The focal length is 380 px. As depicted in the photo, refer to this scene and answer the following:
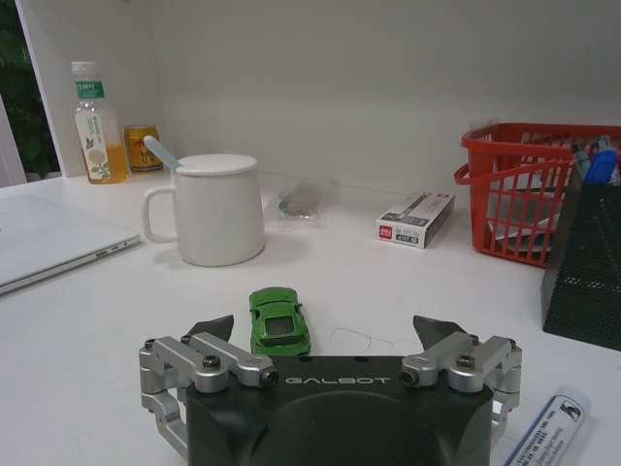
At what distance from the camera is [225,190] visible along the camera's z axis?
1.159 feet

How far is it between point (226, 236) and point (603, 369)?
1.001 feet

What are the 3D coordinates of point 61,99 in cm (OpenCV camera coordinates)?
(-45.7, -25.6, 70.5)

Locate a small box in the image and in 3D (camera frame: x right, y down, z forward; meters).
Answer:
(415, 218), at (0.124, -0.020, 0.429)

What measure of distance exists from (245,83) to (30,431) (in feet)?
2.09

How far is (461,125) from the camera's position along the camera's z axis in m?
0.51

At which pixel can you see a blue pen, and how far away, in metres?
(549, 437), 0.188 metres

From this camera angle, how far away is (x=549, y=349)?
10.04 inches

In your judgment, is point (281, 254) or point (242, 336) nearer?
point (242, 336)

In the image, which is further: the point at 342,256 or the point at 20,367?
the point at 342,256

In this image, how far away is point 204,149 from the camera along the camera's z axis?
836 millimetres

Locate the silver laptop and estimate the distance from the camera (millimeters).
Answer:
[57, 239], 430 millimeters

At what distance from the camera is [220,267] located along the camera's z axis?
0.38 meters

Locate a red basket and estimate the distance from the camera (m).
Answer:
(523, 199), 0.339 m

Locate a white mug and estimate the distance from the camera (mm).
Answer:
(211, 209), 355 mm

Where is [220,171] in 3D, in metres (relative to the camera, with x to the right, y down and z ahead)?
(-0.077, -0.059, 0.345)

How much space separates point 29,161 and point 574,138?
2.58 meters

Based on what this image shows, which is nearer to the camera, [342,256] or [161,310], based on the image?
[161,310]

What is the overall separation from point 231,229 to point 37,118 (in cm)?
232.2

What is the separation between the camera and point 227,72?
725 mm

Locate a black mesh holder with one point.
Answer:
(592, 272)

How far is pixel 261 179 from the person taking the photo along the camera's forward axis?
2.302 ft

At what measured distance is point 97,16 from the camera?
724 millimetres
